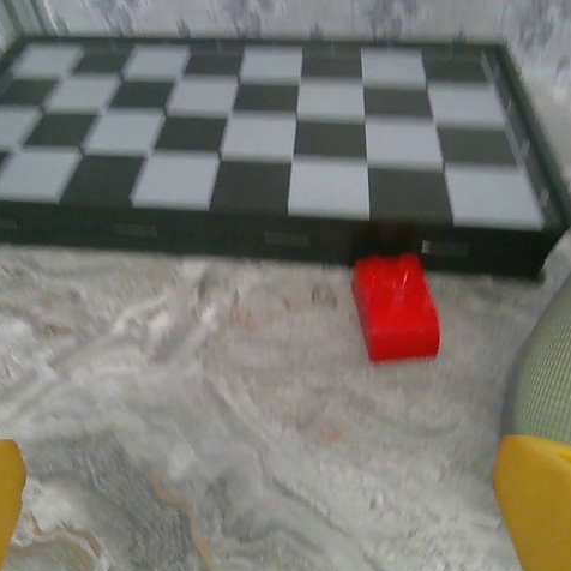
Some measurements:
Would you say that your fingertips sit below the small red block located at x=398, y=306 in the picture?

yes

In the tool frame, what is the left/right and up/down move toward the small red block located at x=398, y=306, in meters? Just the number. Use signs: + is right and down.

0.068, 0.032

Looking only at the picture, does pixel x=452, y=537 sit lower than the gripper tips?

yes

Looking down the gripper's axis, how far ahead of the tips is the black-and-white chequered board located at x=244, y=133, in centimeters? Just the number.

21.3

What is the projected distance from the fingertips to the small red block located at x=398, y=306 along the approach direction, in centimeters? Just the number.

12.9

